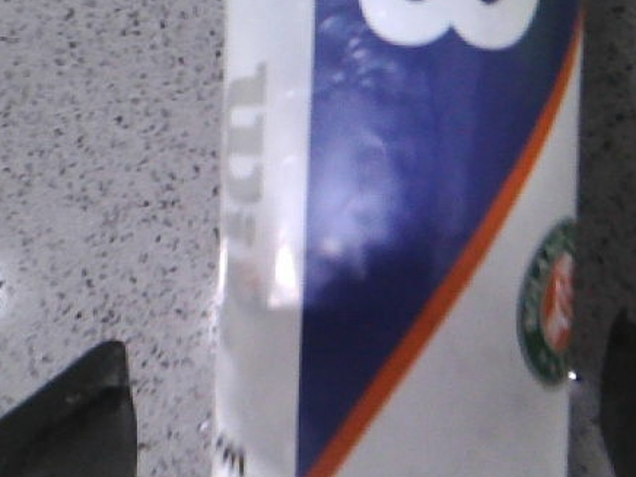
The can seen at (403,206) has a depth from the camera of 118 mm.
From the viewpoint, the surface at (565,349) is farther than the surface at (92,474) by approximately 32 mm.
The surface at (432,458) lies at roughly 123 mm from the camera.
Straight-line distance, the surface at (432,458) to the can seen at (403,206): 43 mm.
The distance of the surface at (241,181) from the surface at (397,82) is about 35 mm.
A straight line from the surface at (314,120) to the surface at (92,474) would be 62 mm long.
